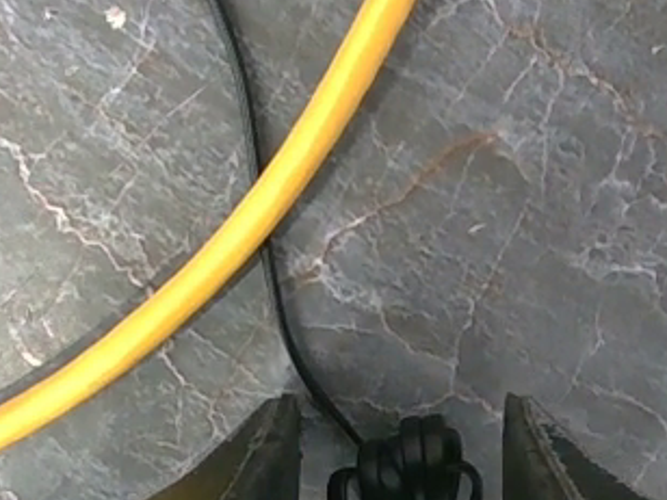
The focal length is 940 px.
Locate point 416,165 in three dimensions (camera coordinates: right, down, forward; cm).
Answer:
(1.3, -1.3, 14.4)

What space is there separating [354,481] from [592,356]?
0.046 metres

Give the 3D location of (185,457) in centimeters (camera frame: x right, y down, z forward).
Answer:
(-2.4, 3.4, 15.4)

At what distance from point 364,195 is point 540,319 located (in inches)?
1.44

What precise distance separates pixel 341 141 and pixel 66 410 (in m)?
0.059

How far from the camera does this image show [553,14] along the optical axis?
5.51 inches

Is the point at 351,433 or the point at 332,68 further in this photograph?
the point at 351,433

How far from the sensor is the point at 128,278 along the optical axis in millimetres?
145

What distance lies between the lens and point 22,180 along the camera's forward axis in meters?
0.139

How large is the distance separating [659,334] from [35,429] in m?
0.104

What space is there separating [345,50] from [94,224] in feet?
0.147

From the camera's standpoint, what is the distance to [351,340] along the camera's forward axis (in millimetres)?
151

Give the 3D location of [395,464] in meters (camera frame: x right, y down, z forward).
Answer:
(0.010, 0.033, 0.143)

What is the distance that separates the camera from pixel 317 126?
0.441 ft

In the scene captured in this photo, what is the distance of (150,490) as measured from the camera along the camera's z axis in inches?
6.09

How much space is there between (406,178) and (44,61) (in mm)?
54

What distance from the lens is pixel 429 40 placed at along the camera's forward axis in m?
0.139

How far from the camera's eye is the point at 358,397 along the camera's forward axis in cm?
15.4

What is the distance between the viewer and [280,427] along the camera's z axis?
126 millimetres
